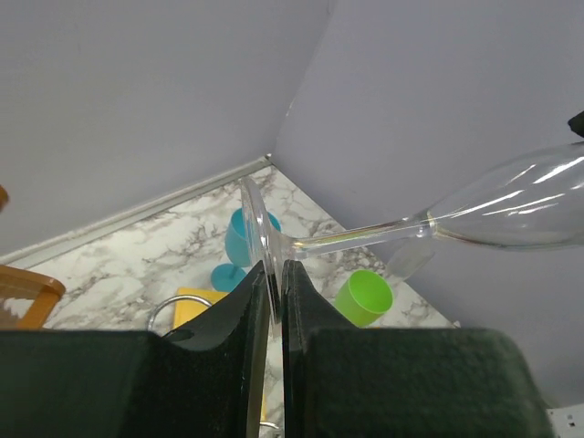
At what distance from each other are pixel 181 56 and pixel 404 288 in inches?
27.01

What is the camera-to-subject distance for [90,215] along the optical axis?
2.124 feet

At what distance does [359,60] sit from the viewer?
783 mm

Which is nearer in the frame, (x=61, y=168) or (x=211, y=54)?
(x=61, y=168)

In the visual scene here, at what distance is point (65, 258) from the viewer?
0.594m

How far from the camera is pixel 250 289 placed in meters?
0.107

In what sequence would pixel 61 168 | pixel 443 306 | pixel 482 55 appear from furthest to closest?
pixel 443 306 > pixel 482 55 > pixel 61 168

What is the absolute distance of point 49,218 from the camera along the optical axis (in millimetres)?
581

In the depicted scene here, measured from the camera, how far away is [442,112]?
0.725 metres

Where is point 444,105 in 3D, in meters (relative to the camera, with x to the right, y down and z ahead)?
(0.301, -0.239, 0.717)

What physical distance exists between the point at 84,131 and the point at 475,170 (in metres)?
0.713

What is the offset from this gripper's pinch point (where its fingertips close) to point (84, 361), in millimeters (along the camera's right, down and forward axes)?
(-12, -6, -117)

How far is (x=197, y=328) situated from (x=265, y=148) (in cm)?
94.0

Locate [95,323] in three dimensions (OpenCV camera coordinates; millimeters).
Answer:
(-307, 153, 544)

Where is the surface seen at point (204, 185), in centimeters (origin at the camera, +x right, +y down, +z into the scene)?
(-21.3, -8.9, 84.0)

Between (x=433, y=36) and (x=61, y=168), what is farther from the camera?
(x=433, y=36)

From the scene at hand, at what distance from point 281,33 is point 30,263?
0.608 meters

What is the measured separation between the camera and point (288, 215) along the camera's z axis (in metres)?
0.879

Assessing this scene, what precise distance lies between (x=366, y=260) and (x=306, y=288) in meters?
0.794

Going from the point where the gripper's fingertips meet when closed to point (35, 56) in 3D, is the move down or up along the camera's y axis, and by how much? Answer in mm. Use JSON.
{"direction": "up", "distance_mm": 211}

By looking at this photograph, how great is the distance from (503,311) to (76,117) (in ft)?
3.000

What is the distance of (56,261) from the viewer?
1.919 ft

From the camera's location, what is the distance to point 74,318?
1.760 ft

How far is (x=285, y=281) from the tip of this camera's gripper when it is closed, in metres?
0.032

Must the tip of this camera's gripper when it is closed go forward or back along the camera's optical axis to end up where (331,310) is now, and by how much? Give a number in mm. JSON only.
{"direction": "back", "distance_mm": 58}

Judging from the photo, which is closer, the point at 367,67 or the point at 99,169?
the point at 99,169

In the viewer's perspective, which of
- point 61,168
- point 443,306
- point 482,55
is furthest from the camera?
point 443,306
